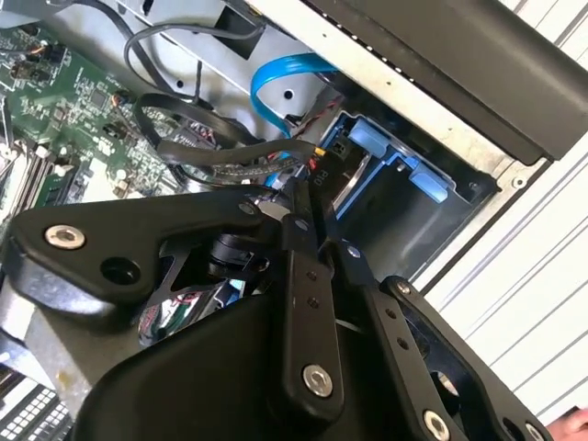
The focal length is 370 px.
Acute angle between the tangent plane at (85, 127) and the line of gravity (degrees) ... 88°
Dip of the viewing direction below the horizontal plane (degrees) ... 70°
